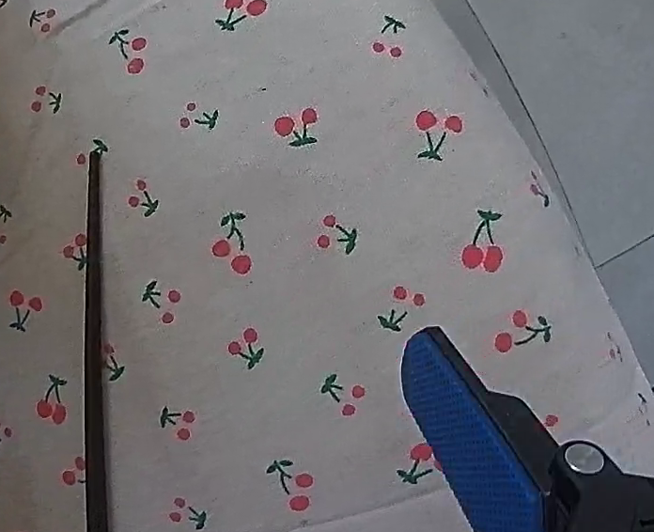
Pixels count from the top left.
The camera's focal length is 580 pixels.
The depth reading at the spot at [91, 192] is 18.2 cm.
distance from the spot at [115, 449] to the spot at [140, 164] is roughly 9.8 cm
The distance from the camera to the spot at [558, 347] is 16.5 cm.
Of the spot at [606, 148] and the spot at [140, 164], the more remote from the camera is the spot at [606, 148].
